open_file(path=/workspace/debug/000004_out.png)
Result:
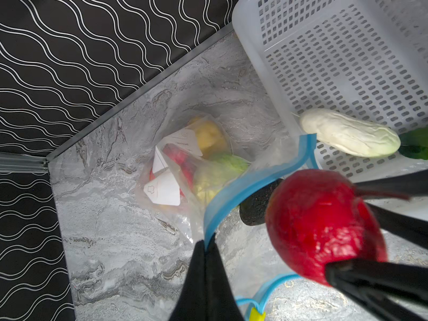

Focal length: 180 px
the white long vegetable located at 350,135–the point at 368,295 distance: 238 millimeters
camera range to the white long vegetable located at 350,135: 261 millimeters
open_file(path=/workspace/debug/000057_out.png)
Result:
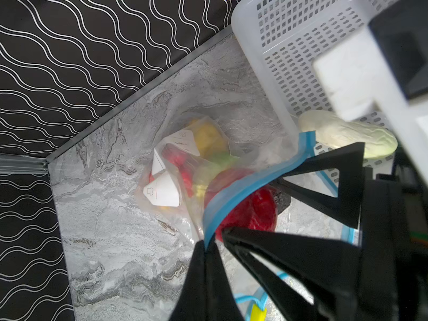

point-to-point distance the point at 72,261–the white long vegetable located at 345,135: 623 millimeters
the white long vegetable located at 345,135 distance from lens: 265 millimeters
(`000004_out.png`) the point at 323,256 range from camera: 88 millimeters
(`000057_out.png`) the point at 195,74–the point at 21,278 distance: 595 millimeters
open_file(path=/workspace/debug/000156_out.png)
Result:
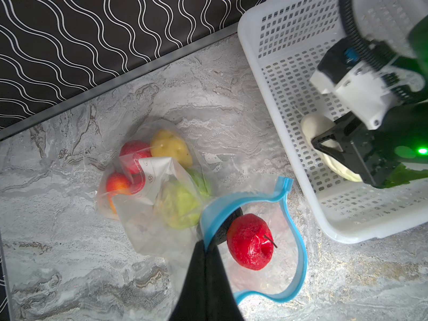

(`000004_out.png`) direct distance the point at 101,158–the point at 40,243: 273 millimeters
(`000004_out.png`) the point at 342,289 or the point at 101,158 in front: the point at 342,289
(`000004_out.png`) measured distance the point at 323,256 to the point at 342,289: 15 millimeters
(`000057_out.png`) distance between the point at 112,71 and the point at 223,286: 463 millimeters
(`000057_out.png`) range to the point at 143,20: 330 millimeters
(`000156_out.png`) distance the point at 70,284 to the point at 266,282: 373 millimeters
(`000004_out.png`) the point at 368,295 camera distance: 81 millimeters
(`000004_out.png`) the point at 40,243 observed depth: 468 millimeters
